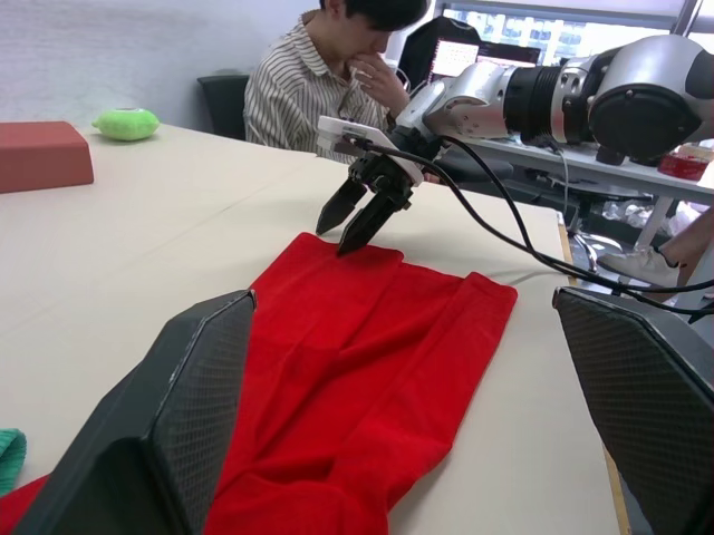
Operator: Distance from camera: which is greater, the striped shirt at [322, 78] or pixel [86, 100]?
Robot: the striped shirt at [322, 78]
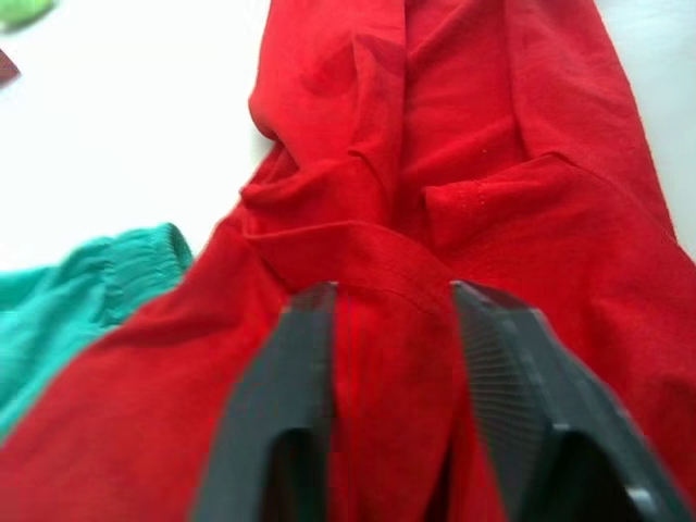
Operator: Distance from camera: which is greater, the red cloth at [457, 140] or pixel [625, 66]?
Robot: pixel [625, 66]
